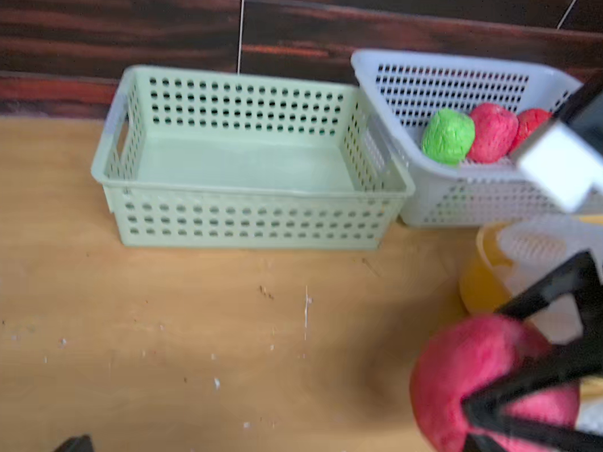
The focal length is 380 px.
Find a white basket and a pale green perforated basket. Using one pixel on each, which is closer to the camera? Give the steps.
White basket: pixel (474, 194), depth: about 39.1 cm
Pale green perforated basket: pixel (235, 160), depth: about 48.1 cm
Comparison: 39.1 < 48.1
Answer: white basket
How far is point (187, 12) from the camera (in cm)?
45.8
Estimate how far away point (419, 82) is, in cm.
54.5
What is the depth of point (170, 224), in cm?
34.8
